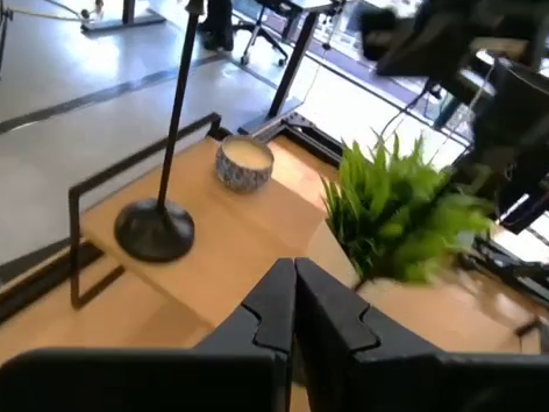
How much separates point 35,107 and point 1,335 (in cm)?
186.5

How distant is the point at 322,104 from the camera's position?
2.811 metres

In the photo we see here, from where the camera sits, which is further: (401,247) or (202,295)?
(202,295)

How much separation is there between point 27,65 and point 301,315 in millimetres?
2541

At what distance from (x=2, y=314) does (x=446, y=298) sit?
1.481 ft

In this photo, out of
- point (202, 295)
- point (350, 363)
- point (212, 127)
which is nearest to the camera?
point (350, 363)

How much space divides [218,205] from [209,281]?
0.091 metres

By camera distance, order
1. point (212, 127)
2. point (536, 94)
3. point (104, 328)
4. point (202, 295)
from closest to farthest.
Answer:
1. point (536, 94)
2. point (202, 295)
3. point (104, 328)
4. point (212, 127)

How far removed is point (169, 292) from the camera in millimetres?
290

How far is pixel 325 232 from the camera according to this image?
1.019 feet

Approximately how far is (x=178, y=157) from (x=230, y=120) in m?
2.055

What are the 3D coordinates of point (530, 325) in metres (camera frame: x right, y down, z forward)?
(0.254, 0.119, 0.382)

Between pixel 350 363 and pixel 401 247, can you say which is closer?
pixel 350 363

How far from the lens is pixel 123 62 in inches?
95.22

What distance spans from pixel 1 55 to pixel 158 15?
1489 millimetres

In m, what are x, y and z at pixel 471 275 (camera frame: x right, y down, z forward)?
(0.350, 0.124, 0.684)

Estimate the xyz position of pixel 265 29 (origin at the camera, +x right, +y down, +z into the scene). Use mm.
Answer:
(-77, -1466, 3132)

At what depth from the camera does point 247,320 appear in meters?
0.067

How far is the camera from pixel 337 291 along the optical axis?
8.2 centimetres

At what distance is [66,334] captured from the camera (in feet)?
1.236

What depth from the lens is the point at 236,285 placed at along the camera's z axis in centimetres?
31.7

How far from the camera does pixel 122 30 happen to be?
2.716 m

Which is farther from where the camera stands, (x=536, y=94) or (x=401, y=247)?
(x=401, y=247)
